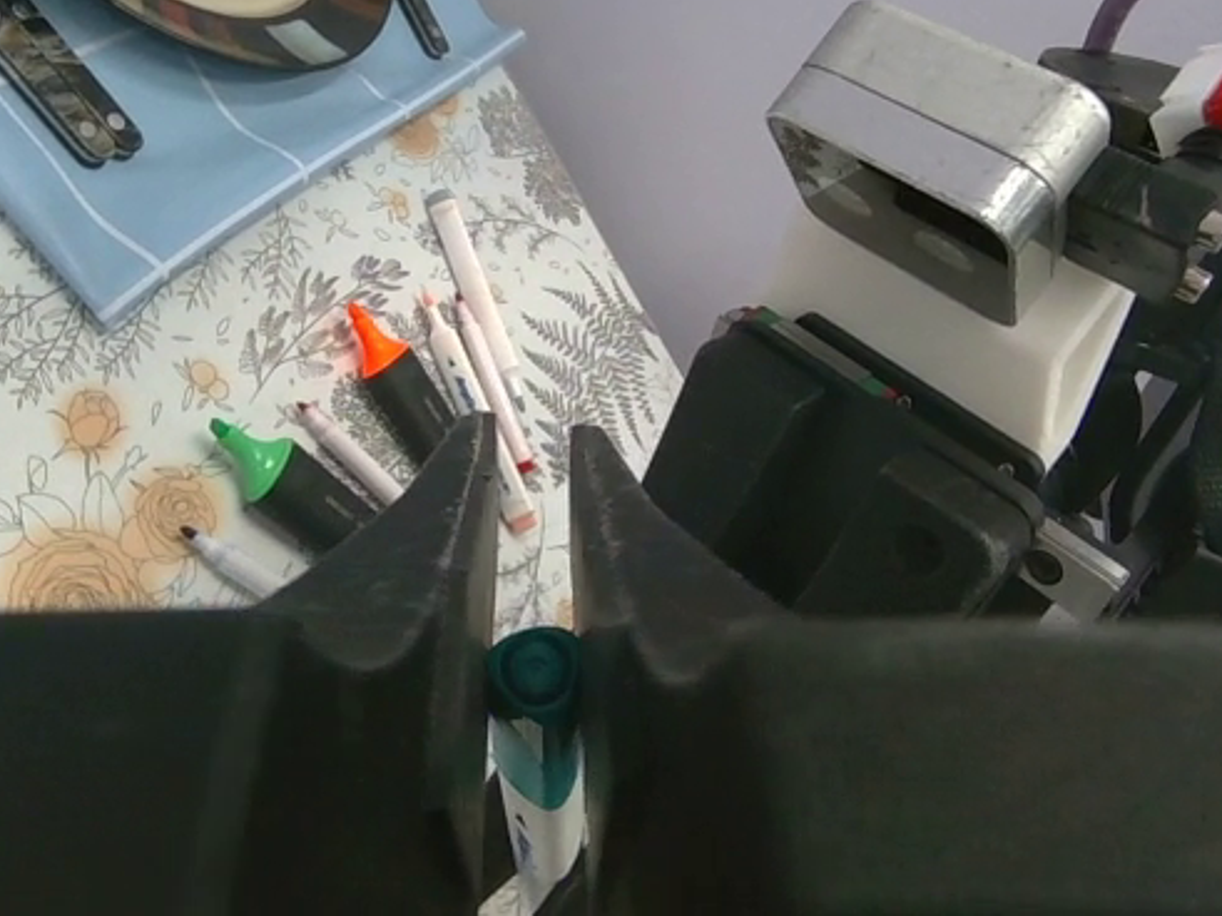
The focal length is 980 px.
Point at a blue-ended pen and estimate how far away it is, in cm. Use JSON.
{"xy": [531, 668], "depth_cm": 11.0}
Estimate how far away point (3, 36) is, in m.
0.317
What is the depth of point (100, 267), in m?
0.312
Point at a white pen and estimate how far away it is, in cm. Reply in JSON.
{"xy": [444, 205], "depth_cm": 46.2}
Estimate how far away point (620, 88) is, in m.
0.590
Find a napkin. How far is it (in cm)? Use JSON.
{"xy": [240, 133], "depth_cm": 38.5}
